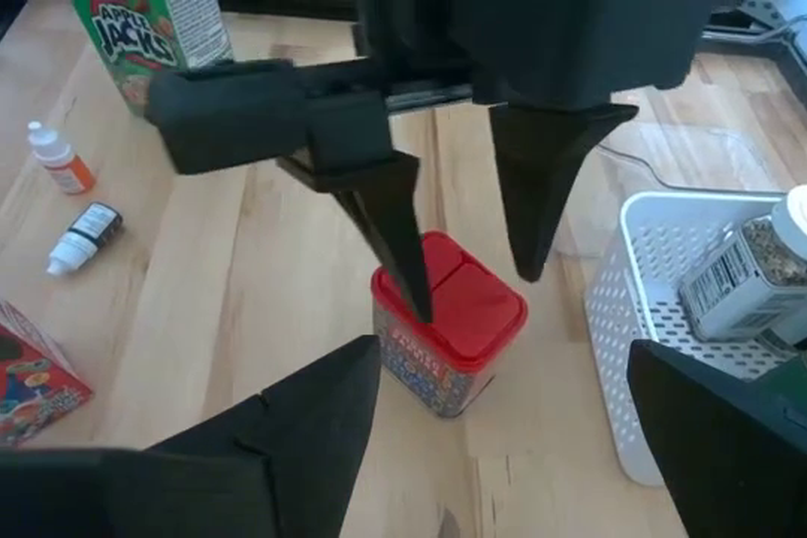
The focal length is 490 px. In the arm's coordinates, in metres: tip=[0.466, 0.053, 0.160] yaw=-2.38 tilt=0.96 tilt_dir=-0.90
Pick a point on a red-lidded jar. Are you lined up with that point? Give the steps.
Red-lidded jar: pixel (444, 342)
Where the gripper would land if lowered vertically: (444, 492)
Error right in the image ≈ -0.008 m
Error up in the image ≈ 0.045 m
Image right, in the arm's axes = (cos(yaw), sin(yaw)) = (cos(-2.38), sin(-2.38)) = (-0.724, -0.690)
Image up, in the arm's axes = (-sin(yaw), cos(yaw)) = (0.690, -0.724)
Move = error right × image right + error up × image up = -0.008 × (-0.724, -0.690) + 0.045 × (0.690, -0.724) = (0.037, -0.027) m
Goal = tip + move = (0.466, 0.053) + (0.037, -0.027) = (0.503, 0.026) m
Length of the move = √(0.037² + (-0.027)²) = 0.046 m
Lined up (within 0.02 m)? 0.046 ≥ 0.02, so no
